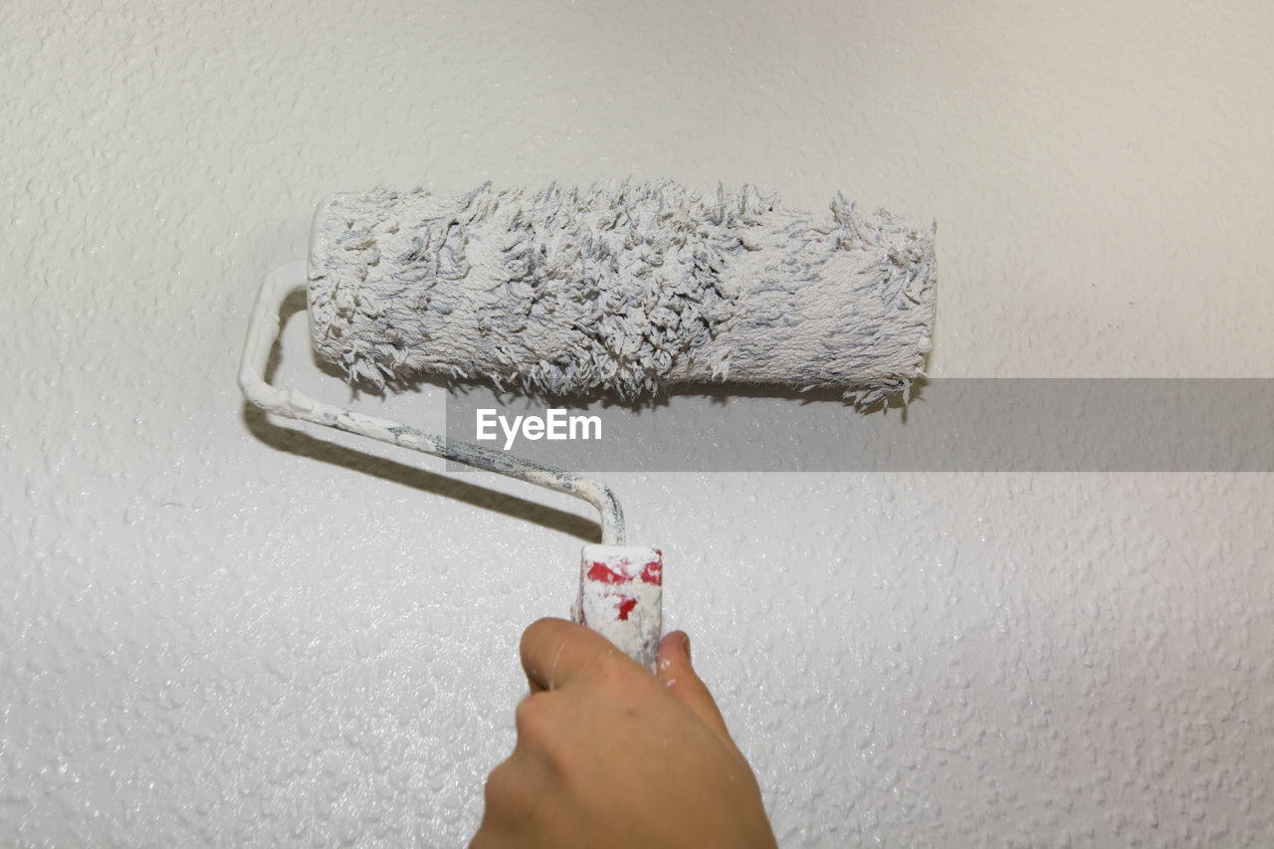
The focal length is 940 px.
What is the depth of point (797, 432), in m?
0.349
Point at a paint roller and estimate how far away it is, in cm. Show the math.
Position in the image: (596, 320)
Edge pixels: (250, 325), (933, 315)
Size in pixels = √((933 - 250)² + (325 - 315)²) = 683 px
Real size ≈ 22.0 cm
Depth = focal length × real size / size in pixels = 940 × 22.0 / 683 = 30.3 cm
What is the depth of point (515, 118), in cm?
36.1
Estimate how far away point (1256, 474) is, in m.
0.364
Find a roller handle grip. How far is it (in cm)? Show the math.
Position in the image: (623, 598)
Edge pixels: (606, 545), (651, 671)
Size in pixels = √((651 - 606)² + (671 - 545)²) = 134 px
Real size ≈ 3.7 cm
Depth = focal length × real size / size in pixels = 940 × 3.7 / 134 = 26.0 cm
